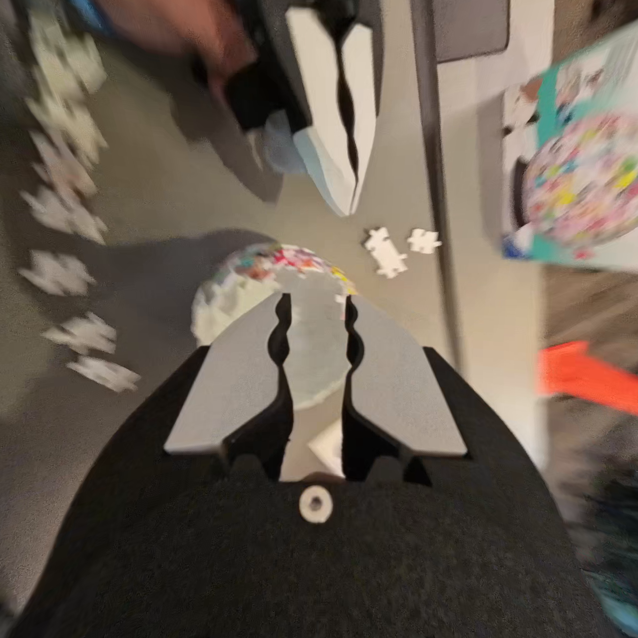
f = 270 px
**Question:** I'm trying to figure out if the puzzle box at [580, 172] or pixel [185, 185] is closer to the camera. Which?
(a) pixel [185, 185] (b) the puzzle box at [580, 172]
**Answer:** a

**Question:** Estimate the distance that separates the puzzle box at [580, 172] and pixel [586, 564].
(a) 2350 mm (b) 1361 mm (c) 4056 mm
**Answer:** c

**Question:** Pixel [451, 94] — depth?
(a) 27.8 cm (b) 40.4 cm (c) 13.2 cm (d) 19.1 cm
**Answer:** a

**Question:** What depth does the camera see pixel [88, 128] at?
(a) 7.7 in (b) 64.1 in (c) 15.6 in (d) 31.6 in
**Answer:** a

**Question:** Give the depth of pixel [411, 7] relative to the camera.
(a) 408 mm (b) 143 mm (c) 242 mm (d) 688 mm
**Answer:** c

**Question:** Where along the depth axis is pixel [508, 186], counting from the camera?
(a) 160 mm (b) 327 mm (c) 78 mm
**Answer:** b

